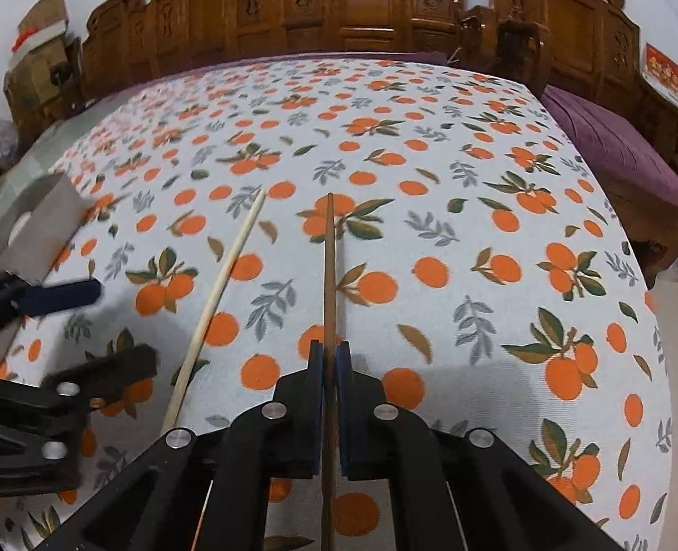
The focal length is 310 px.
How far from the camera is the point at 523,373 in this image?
0.426 feet

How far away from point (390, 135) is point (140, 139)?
1.121 feet

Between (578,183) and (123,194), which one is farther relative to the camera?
(123,194)

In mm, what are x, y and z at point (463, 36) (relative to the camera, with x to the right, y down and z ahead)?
(368, -690, 633)

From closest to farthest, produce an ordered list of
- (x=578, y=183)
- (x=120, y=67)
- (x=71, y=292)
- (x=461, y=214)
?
(x=71, y=292)
(x=461, y=214)
(x=578, y=183)
(x=120, y=67)

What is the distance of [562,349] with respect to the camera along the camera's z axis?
134 millimetres

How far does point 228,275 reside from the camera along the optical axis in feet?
0.582

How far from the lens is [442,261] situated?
0.175m

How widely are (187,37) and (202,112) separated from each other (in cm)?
117.1

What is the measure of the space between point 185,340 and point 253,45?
4.285 ft

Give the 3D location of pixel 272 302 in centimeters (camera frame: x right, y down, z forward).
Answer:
(-3.6, 1.5, 16.4)

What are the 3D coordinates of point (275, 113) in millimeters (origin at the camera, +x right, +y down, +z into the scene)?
(-73, -190, 318)

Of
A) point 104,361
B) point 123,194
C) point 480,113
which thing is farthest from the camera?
point 480,113

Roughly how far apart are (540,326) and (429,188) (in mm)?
126

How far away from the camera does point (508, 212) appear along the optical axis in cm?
19.9

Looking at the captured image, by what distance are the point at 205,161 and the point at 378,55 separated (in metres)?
0.912

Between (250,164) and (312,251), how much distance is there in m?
0.124

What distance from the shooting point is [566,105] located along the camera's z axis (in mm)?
574

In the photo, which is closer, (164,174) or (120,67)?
(164,174)

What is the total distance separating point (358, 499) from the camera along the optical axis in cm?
10.3

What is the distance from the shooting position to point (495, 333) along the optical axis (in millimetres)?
145

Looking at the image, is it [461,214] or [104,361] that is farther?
[461,214]

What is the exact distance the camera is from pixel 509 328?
0.146 m
